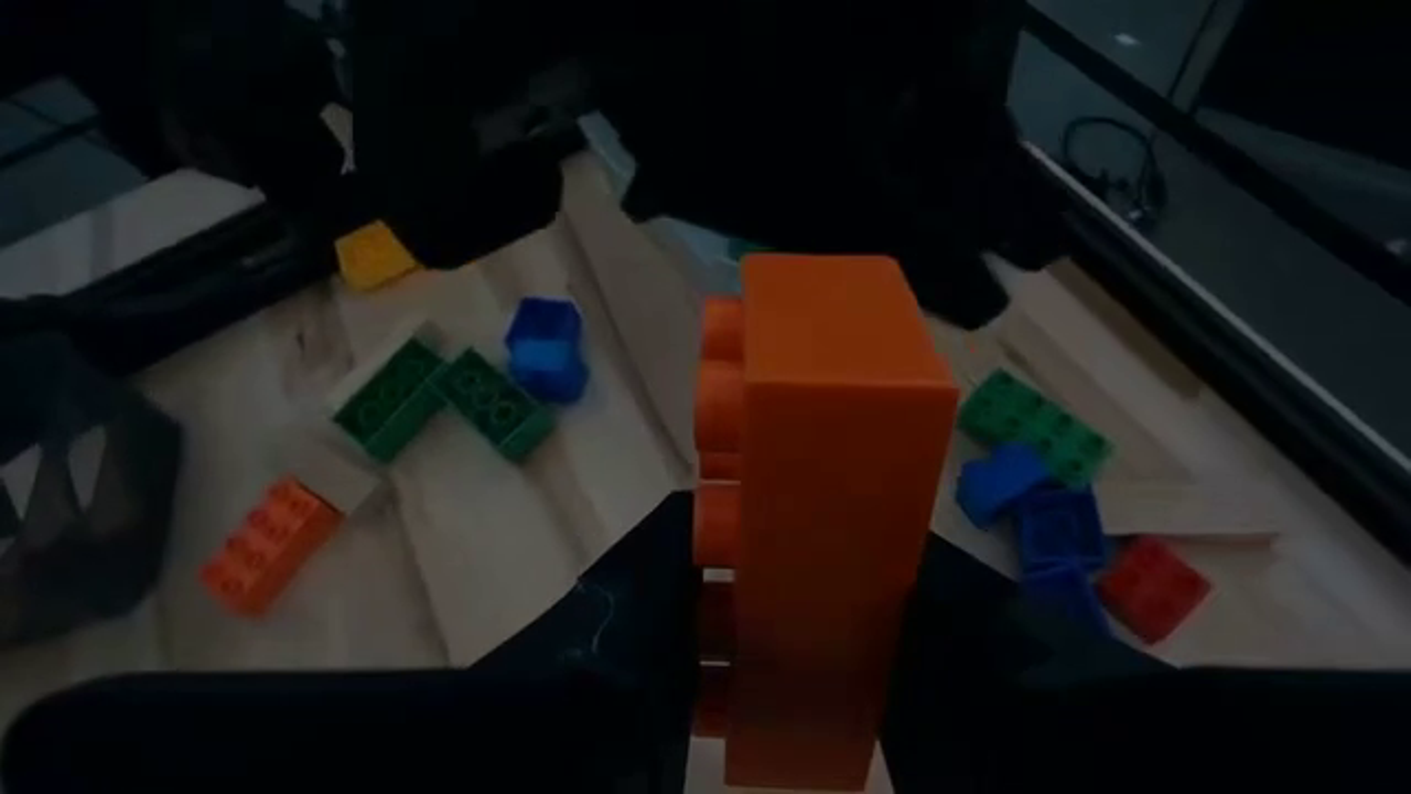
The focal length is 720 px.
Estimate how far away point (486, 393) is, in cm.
38.6
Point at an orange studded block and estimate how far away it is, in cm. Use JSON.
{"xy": [287, 528], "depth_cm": 36.7}
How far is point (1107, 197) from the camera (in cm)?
146.3
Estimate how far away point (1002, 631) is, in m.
0.065
